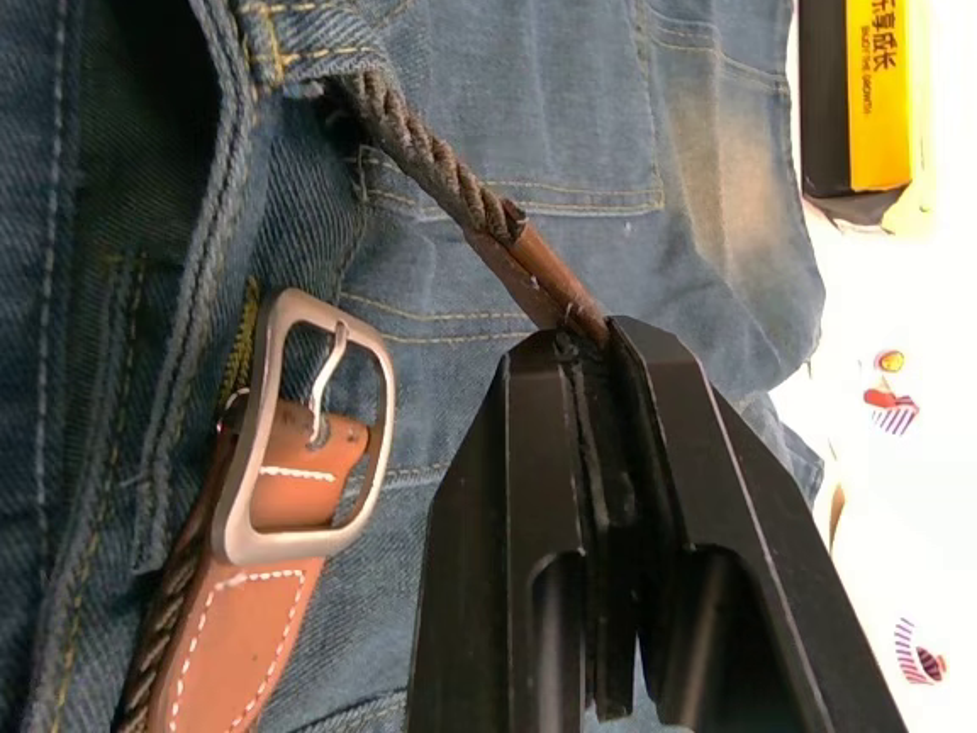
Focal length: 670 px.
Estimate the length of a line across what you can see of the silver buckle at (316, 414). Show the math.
Actual size ≈ 4.1 cm
Edges: (284, 558), (340, 313)
Size in pixels = √((340 - 284)² + (558 - 313)²) = 251 px
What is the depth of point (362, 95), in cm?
8.5
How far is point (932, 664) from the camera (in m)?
0.558
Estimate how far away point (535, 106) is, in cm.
21.3
